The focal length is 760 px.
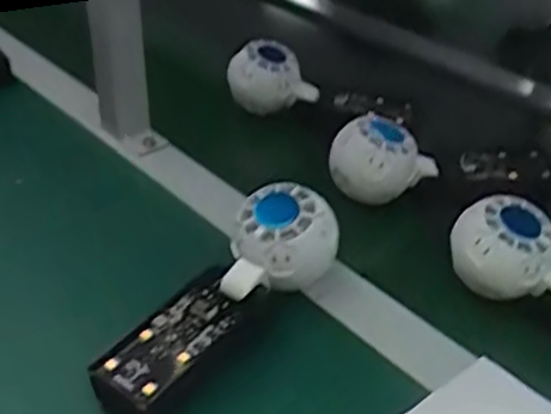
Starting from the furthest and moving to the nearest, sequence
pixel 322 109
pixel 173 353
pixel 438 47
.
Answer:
pixel 438 47 > pixel 322 109 > pixel 173 353

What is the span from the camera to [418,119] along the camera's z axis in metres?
0.828

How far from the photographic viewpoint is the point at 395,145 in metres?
0.553

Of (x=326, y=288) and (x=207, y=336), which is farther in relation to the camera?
(x=326, y=288)

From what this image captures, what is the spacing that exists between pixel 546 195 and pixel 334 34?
25.6 centimetres

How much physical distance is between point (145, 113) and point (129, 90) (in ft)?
0.118

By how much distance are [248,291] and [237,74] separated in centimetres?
28.3

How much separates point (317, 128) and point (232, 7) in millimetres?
164

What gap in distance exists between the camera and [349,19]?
2.420 feet

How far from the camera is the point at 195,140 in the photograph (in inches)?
31.70

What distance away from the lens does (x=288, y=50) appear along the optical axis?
2.270 feet

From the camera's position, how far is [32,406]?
2.408 feet

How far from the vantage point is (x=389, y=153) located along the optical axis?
21.75 inches

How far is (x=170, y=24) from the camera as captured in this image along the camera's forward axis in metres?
0.620

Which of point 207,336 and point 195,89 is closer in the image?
point 207,336

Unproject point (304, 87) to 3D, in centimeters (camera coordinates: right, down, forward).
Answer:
(2.7, -11.2, 71.6)

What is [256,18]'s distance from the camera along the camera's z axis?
0.827 m

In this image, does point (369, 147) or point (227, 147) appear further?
point (227, 147)

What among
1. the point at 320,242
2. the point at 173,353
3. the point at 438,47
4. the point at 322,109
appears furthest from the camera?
the point at 438,47

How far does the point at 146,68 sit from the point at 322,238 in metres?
0.226

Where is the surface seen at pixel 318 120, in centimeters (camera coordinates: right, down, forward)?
(3.8, -7.7, 68.0)

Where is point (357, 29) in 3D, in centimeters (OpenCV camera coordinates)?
(8.1, -17.5, 75.2)
